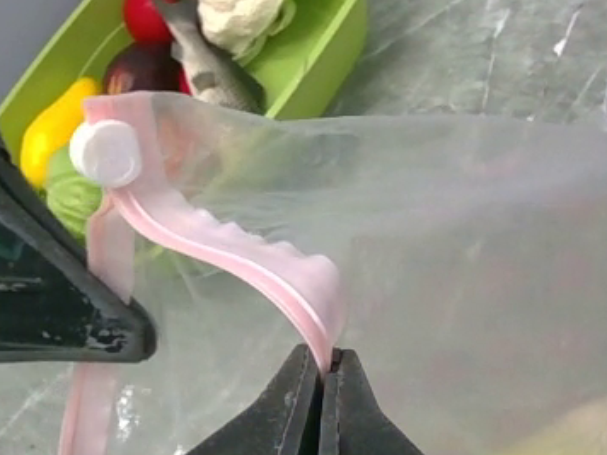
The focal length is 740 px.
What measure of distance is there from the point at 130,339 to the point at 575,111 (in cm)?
44.9

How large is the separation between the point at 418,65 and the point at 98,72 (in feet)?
1.08

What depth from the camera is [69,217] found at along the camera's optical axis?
634mm

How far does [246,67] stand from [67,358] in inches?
20.70

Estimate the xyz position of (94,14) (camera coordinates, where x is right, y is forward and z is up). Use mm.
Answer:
(-203, 751, 208)

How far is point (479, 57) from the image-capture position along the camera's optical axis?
0.64 m

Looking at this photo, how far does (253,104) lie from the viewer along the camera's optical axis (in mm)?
666

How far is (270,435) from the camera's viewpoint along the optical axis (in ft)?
0.32

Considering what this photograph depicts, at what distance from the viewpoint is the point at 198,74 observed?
2.134ft

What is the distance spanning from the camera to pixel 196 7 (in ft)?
2.35

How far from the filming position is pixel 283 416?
103 mm

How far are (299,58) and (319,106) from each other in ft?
0.26

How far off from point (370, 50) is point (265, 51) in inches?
4.21

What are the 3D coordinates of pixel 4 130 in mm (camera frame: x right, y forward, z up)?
(-280, 718, 90)

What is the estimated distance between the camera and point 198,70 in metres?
0.66

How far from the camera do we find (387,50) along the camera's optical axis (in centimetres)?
67.8

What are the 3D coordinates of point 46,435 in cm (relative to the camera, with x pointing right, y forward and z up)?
(-21.5, 62.7, -17.5)
